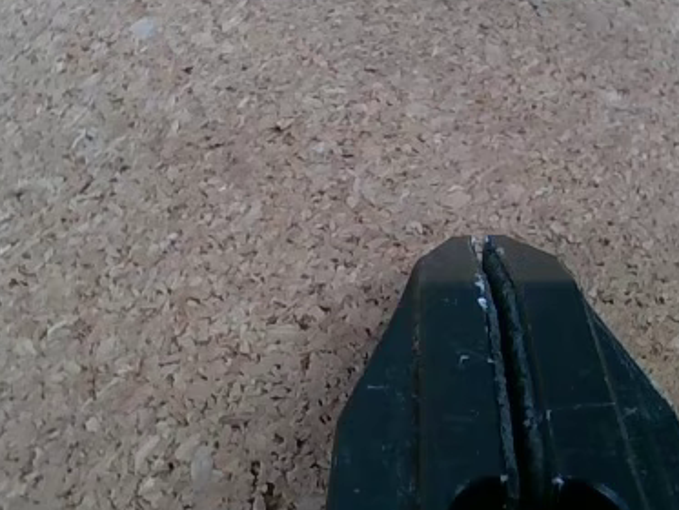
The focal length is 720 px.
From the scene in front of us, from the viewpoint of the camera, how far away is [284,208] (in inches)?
4.50

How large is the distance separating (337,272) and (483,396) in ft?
0.15

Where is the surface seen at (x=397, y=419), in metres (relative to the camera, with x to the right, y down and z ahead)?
(0.005, 0.015, 0.068)

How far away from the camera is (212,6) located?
14.1 centimetres

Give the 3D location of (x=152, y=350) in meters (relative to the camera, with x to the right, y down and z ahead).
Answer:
(-0.025, 0.013, 0.102)

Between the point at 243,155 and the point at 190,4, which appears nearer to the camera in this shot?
the point at 243,155

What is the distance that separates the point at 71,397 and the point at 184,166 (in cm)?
4.0

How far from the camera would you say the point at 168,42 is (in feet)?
0.45

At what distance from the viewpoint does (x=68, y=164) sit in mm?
120

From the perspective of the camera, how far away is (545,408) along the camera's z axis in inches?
2.52

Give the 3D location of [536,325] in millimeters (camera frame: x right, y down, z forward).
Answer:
(20, 7, 74)

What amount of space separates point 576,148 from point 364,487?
0.08 metres

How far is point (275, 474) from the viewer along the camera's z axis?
0.304ft

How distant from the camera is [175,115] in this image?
0.412 ft

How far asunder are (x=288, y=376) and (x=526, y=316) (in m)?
0.04

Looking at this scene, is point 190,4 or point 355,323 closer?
point 355,323

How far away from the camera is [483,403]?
0.215 ft

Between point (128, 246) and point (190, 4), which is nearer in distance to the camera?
point (128, 246)

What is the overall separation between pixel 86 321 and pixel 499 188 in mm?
65

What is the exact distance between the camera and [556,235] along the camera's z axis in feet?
0.36

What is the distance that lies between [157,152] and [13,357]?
0.04m
